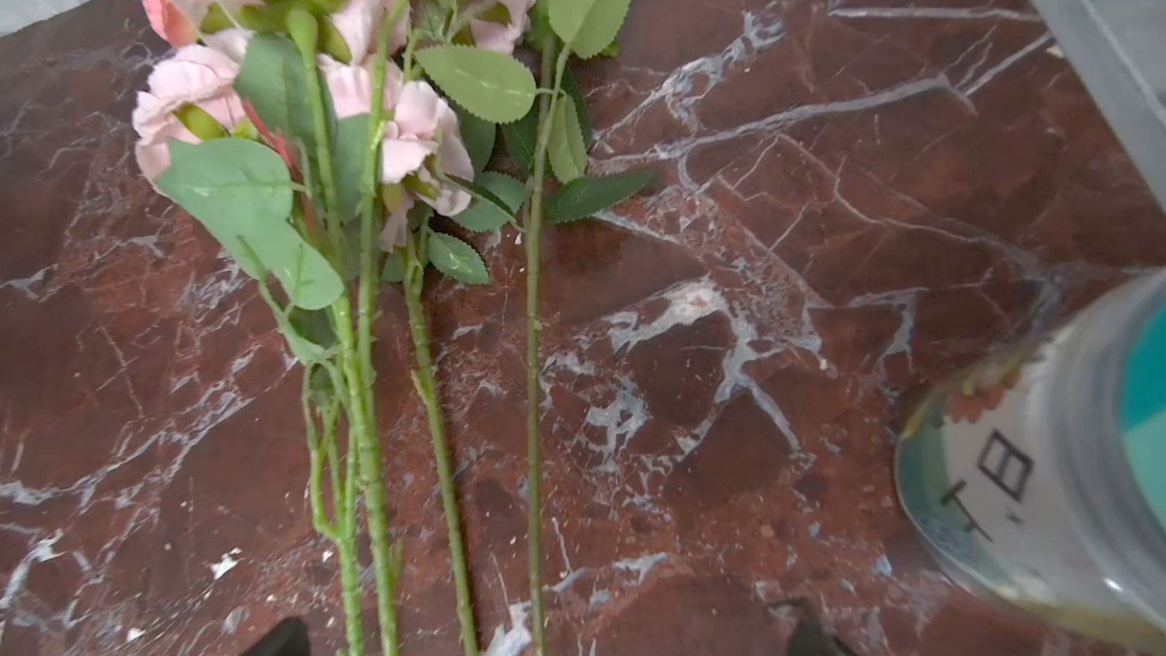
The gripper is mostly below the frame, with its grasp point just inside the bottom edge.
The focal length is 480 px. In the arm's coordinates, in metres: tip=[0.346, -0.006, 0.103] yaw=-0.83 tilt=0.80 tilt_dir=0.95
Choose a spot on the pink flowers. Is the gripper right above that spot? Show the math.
Pink flowers: at (351, 86)
Going straight down, the gripper lands at: (598, 587)
Offset right in the image ~ -0.081 m
Offset up in the image ~ 0.169 m
Image right, in the arm's axes = (cos(yaw), sin(yaw)) = (cos(-0.83), sin(-0.83)) = (0.675, -0.738)
Image up, in the arm's axes = (-sin(yaw), cos(yaw)) = (0.738, 0.675)
Move = offset right * image right + offset up * image up = -0.081 * (0.675, -0.738) + 0.169 * (0.738, 0.675) = (0.070, 0.174) m
Goal = tip + move = (0.346, -0.006) + (0.070, 0.174) = (0.416, 0.168) m
Length of the move = sqrt(0.070**2 + 0.174**2) = 0.188 m
Lined up (within 0.02 m)? 0.188 >= 0.02, so no
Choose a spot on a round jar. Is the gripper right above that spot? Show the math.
Round jar: at (1086, 453)
Going straight down, the gripper lands at: (598, 587)
Offset right in the image ~ 0.115 m
Offset up in the image ~ 0.035 m
Image right, in the arm's axes = (cos(yaw), sin(yaw)) = (cos(-0.83), sin(-0.83)) = (0.675, -0.738)
Image up, in the arm's axes = (-sin(yaw), cos(yaw)) = (0.738, 0.675)
Move = offset right * image right + offset up * image up = 0.115 * (0.675, -0.738) + 0.035 * (0.738, 0.675) = (0.103, -0.061) m
Goal = tip + move = (0.346, -0.006) + (0.103, -0.061) = (0.449, -0.067) m
Length of the move = sqrt(0.103**2 + (-0.061)**2) = 0.120 m
Lined up (within 0.02 m)? 0.120 >= 0.02, so no
